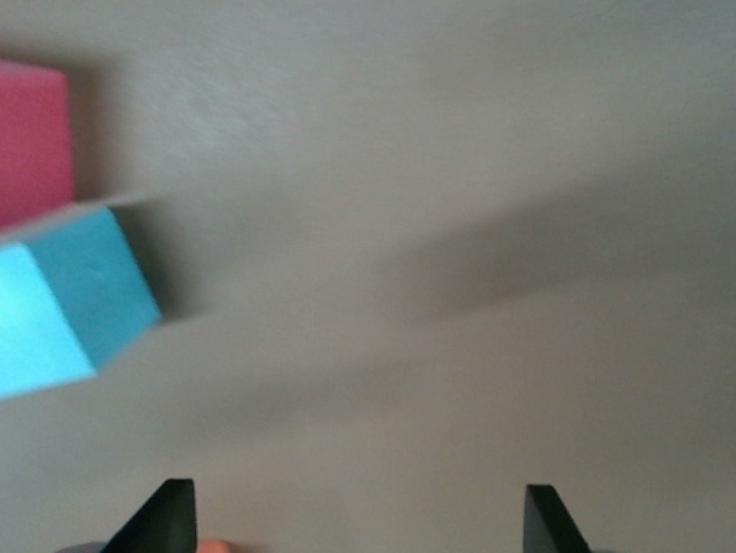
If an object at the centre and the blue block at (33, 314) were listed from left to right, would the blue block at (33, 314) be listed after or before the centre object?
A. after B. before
B.

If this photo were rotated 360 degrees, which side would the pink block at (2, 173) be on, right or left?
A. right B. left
B.

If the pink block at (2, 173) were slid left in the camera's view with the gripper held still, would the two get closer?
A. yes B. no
B.

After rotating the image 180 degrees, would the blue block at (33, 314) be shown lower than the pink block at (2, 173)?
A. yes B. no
B.

